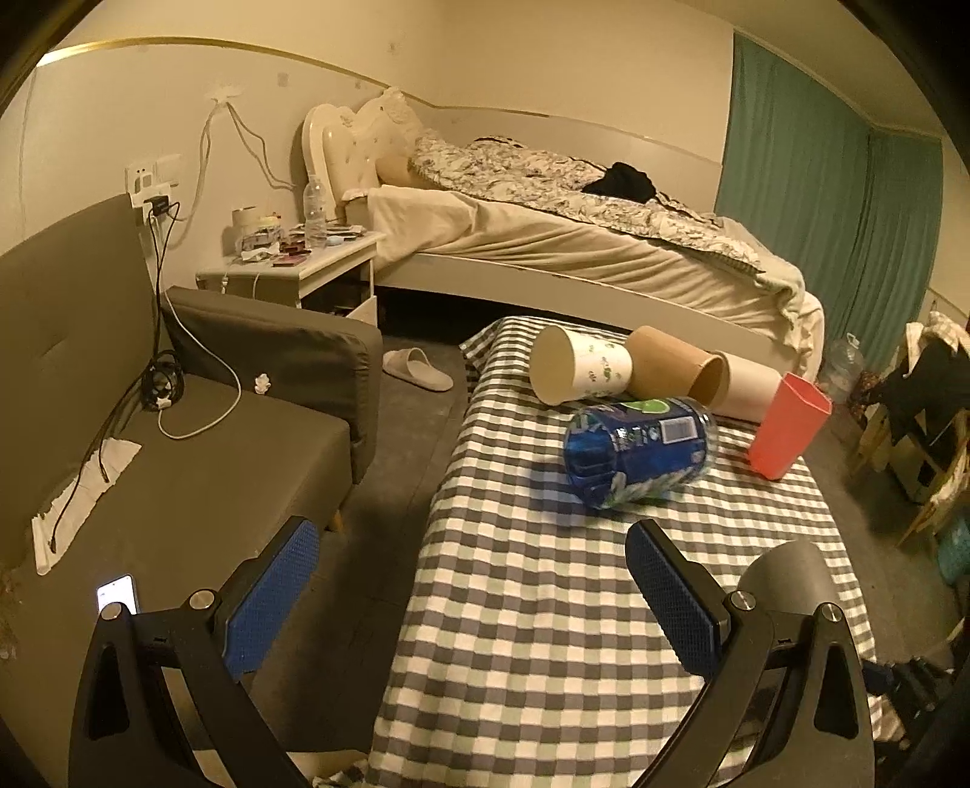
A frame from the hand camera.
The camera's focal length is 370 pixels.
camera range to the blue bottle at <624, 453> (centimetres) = 21.1
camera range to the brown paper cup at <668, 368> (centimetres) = 30.3
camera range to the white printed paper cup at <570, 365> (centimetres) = 30.1
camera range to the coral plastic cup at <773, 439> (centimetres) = 27.4
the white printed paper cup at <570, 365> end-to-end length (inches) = 3.8
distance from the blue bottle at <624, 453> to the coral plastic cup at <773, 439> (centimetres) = 20.9
